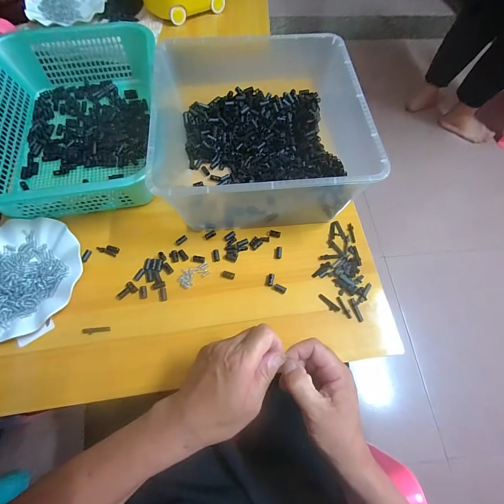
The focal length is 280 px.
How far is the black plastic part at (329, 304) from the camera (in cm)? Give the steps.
Edges: (318, 296), (338, 311)
Physical span ≈ 3.9 cm
Span in pixels = √((338 − 318)² + (311 − 296)²) = 25 px
Distance = focal length × physical span ÷ span in pixels = 280 × 3.9 ÷ 25 = 43.7 cm
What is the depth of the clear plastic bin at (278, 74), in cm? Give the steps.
Edges: (146, 162), (390, 162)
Physical span ≈ 39.6 cm
Span in pixels = 390 − 146 = 244 px
Distance = focal length × physical span ÷ span in pixels = 280 × 39.6 ÷ 244 = 45.4 cm
